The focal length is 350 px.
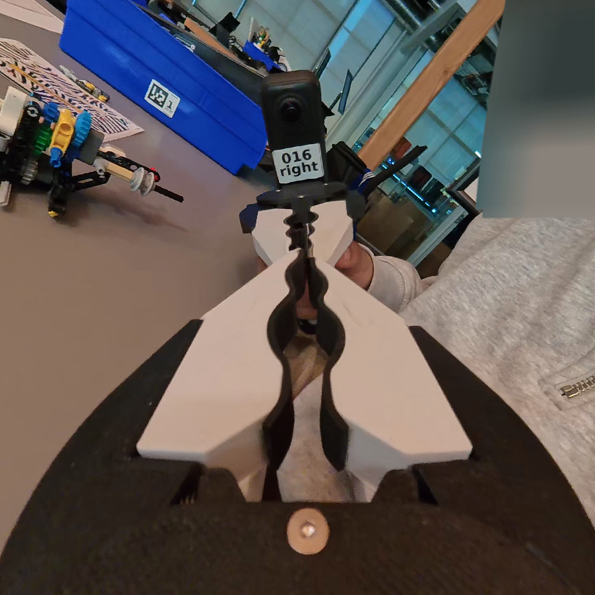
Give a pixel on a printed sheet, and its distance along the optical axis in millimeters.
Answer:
(44,71), 383 millimeters

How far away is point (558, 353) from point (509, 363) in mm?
25

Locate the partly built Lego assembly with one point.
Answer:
(30, 139)

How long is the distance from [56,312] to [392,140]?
2932mm

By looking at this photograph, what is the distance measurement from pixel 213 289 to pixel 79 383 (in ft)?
0.436

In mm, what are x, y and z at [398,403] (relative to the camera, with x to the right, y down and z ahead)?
(21, 22, 73)

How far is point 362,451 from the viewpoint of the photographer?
0.229ft

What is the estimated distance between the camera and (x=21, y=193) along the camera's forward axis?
22.8 cm

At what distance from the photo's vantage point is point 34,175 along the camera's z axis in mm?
228

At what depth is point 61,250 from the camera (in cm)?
21.4

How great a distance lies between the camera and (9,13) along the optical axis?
1.460 ft

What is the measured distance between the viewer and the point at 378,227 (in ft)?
14.665

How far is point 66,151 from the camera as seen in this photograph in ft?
0.741

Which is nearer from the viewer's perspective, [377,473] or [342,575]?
[342,575]

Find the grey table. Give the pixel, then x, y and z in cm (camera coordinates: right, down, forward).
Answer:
[30,325], at (-12.2, 1.3, 16.9)

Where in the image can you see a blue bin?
(148, 62)

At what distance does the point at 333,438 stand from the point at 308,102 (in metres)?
0.250

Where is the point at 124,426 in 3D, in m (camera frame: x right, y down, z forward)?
(-0.033, 0.025, 0.071)

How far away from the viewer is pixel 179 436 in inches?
2.71
